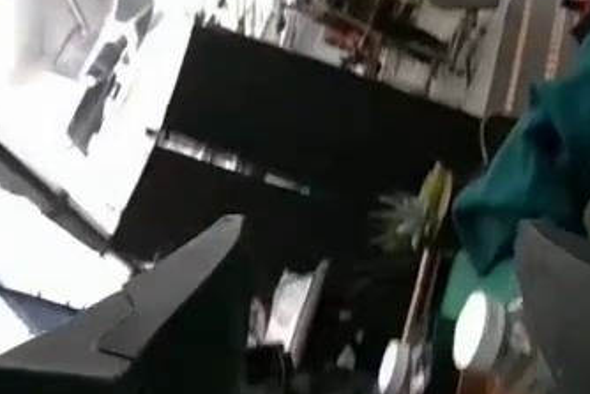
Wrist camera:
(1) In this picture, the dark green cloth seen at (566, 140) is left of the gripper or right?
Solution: right
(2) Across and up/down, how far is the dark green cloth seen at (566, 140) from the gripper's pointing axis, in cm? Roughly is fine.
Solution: right: 17 cm / down: 9 cm
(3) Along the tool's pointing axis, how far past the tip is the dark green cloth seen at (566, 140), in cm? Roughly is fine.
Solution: 31 cm
